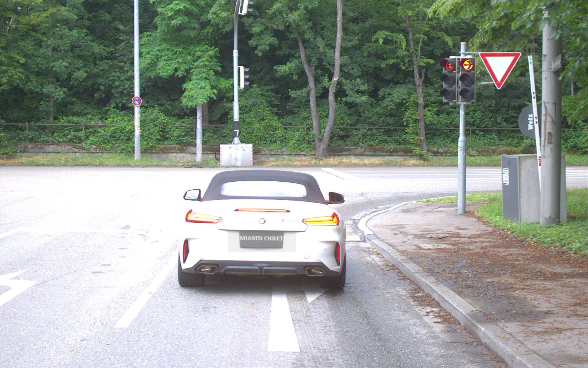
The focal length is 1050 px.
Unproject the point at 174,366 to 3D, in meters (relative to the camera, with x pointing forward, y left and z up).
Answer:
(7.48, 0.84, -1.32)

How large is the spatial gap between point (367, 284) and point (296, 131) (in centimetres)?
3571

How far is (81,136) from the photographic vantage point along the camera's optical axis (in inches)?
1855

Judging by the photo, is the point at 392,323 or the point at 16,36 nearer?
the point at 392,323

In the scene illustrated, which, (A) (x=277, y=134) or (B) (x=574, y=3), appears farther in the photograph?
(A) (x=277, y=134)

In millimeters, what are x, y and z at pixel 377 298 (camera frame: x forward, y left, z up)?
(11041, -902, -1231)

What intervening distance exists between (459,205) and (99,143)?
26469mm

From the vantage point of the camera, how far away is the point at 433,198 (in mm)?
27267

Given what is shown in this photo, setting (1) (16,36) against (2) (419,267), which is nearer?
(2) (419,267)

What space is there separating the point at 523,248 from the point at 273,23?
3258 cm

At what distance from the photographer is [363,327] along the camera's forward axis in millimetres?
9411

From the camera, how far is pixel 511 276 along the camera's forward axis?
12.1m

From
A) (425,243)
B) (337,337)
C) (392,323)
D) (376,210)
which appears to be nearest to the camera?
(337,337)

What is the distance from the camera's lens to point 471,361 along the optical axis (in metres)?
7.91

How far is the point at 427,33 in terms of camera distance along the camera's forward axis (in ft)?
152

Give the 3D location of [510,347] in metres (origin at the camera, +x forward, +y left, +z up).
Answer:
(7.82, -1.62, -1.24)

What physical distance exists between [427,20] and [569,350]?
4159 centimetres

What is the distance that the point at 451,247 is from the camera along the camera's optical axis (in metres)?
15.7

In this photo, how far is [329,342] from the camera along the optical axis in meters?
8.57

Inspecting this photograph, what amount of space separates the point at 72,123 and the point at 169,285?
3680 cm

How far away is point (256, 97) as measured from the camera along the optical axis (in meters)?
48.1

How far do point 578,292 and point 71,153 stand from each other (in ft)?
125

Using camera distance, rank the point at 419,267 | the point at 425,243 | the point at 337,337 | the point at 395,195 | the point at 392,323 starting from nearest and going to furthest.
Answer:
the point at 337,337, the point at 392,323, the point at 419,267, the point at 425,243, the point at 395,195
